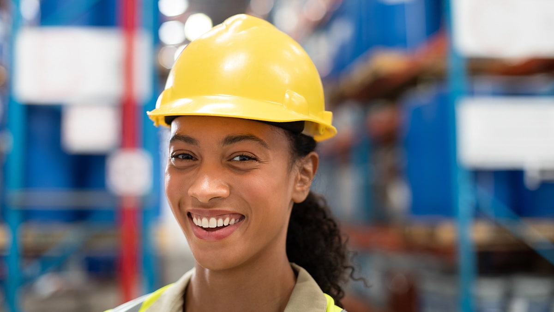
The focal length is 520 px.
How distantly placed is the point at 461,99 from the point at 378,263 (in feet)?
12.5

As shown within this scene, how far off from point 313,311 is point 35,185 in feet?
10.4

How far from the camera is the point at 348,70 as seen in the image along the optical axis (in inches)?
241

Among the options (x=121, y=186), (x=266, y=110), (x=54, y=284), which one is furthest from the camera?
(x=54, y=284)

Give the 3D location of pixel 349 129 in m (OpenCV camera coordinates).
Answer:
(1.03, -0.37, 7.32)

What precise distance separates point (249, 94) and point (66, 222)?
124 inches

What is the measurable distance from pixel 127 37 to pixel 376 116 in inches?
136

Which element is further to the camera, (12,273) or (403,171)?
(403,171)

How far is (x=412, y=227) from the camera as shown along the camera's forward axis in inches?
167

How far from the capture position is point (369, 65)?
504 centimetres

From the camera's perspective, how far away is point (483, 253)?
437 cm

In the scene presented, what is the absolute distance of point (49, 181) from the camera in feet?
13.2

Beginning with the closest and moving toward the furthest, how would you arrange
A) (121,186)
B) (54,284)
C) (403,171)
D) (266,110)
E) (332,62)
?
(266,110)
(121,186)
(54,284)
(403,171)
(332,62)

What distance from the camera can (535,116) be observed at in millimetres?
3512

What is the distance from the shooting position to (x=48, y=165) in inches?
159

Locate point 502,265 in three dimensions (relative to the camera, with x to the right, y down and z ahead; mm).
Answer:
(1892, 916, 4332)

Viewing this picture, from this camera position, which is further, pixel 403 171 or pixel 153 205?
pixel 403 171

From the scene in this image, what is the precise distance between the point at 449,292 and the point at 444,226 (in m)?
0.52

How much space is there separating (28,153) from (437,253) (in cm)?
332

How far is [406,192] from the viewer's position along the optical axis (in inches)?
180

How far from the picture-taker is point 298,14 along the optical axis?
8.88 metres

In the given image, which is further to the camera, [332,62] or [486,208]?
[332,62]

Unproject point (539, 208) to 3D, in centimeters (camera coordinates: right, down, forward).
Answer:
(198, 39, 389)
